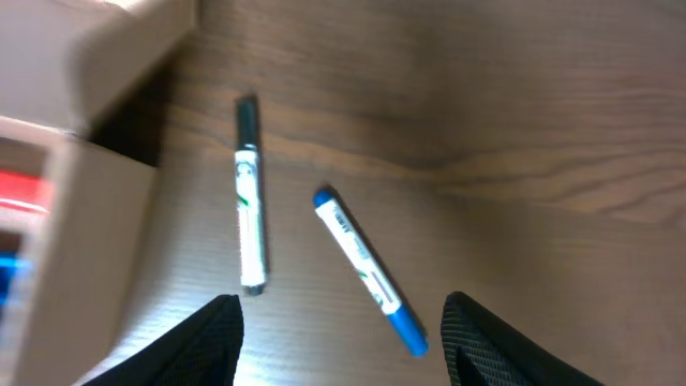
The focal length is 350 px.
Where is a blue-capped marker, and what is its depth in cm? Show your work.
Pixel: (327, 207)
Opposite edges: (317, 192), (424, 353)
Span in the image = √((424 - 317)² + (353 - 192)²) = 193 px
Actual span ≈ 14.1 cm
Distance = focal length × actual span / span in the image = 350 × 14.1 / 193 = 25.6 cm
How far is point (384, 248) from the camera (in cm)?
26.8
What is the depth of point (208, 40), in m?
0.259
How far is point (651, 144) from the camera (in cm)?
30.9
